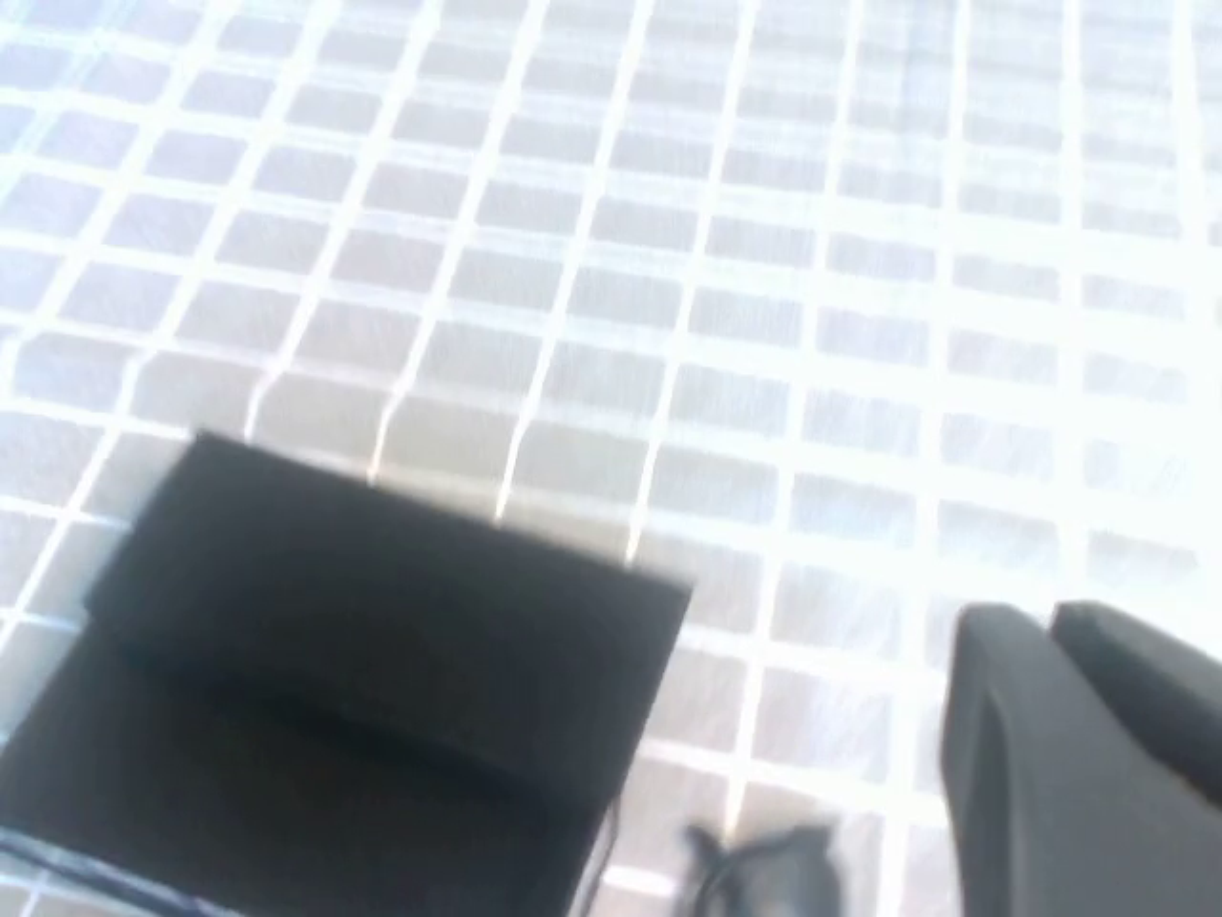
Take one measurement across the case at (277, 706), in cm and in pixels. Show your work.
True span ≈ 16.7 cm
Edges: (74, 643), (617, 813)
Span in the image = √((617 - 74)² + (813 - 643)²) = 569 px
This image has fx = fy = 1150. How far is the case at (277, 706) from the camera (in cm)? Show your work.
Distance from the camera = focal length × true span / span in the image = 1150 × 16.7 / 569 = 33.8 cm
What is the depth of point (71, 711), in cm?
33.2
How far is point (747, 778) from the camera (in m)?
0.362
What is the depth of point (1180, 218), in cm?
49.2
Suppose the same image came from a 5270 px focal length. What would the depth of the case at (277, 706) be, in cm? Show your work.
Distance from the camera = focal length × true span / span in the image = 5270 × 16.7 / 569 = 154.7 cm
